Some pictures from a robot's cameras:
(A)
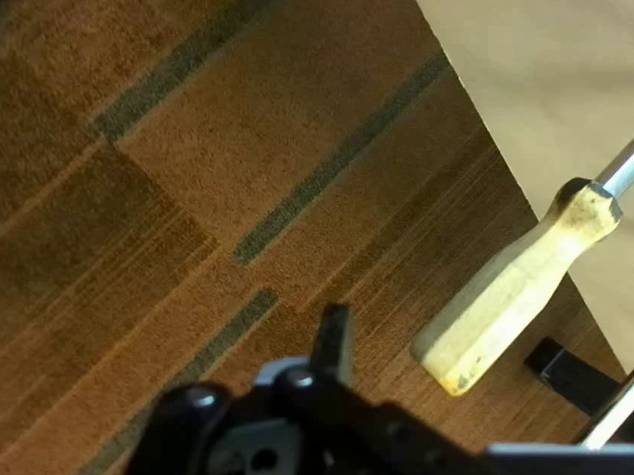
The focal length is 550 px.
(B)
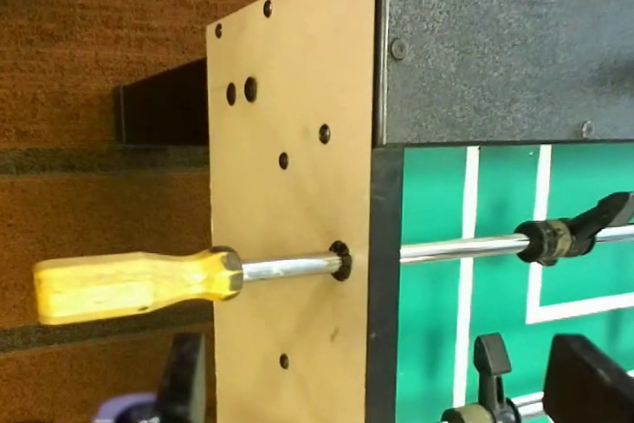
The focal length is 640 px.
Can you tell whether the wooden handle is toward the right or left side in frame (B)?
left
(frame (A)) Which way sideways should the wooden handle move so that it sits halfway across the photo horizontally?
left
